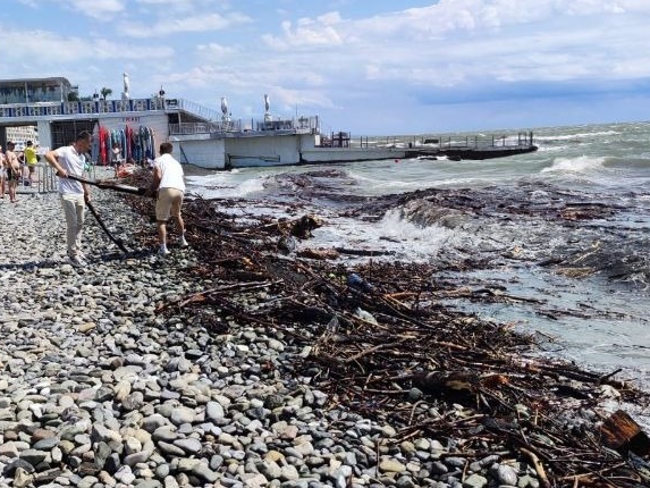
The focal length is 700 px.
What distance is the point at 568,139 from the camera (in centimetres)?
7812

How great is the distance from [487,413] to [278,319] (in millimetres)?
2991

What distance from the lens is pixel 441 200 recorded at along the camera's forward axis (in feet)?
75.7

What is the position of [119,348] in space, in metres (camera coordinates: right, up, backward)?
(-1.92, -0.98, -6.68)

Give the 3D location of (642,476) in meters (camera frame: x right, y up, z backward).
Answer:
(2.04, -1.49, -4.44)

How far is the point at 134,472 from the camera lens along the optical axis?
4.30 meters

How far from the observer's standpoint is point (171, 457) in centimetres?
451

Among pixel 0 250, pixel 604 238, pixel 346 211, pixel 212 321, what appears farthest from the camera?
pixel 346 211

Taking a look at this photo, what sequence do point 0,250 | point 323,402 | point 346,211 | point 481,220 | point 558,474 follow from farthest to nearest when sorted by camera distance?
1. point 346,211
2. point 481,220
3. point 0,250
4. point 323,402
5. point 558,474

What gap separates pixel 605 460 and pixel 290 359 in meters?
2.88

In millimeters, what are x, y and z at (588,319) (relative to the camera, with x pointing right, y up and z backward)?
(3476, -996, -9184)

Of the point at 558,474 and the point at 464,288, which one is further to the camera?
the point at 464,288

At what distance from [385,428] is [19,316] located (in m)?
4.72

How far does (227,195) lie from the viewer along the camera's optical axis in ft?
97.7

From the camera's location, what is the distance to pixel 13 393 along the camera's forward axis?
5449 mm

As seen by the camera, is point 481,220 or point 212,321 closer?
point 212,321

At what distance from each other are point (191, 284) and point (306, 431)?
471 centimetres

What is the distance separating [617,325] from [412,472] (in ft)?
18.2

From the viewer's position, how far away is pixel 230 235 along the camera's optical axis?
15.2m

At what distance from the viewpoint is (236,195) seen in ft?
98.4

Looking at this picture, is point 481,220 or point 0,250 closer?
point 0,250

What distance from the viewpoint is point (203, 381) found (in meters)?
5.86

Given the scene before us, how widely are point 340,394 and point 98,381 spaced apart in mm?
1957
